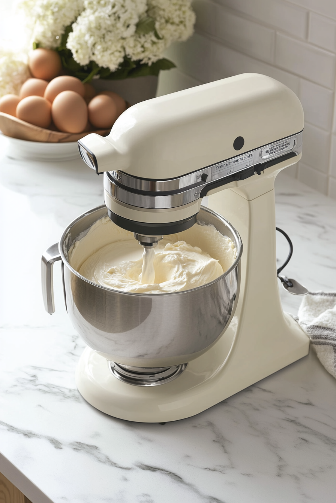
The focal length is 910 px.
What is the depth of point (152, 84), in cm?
161.8
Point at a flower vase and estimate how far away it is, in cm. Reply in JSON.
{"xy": [129, 87], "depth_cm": 161.7}
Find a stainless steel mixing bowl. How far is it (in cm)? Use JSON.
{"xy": [145, 313], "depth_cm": 96.2}
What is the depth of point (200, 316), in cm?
98.5
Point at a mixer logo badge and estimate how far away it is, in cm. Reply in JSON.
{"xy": [277, 148], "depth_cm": 98.3}
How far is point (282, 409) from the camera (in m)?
1.068
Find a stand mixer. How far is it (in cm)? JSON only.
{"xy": [168, 202], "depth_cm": 92.5}
